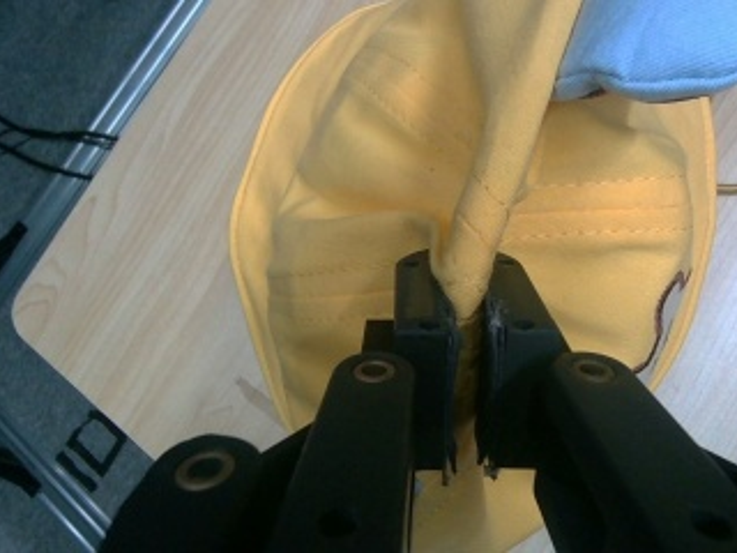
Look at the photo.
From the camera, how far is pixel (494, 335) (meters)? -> ~0.081 m
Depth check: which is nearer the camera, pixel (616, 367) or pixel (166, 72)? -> pixel (616, 367)
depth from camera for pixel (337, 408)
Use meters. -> ~0.067 m
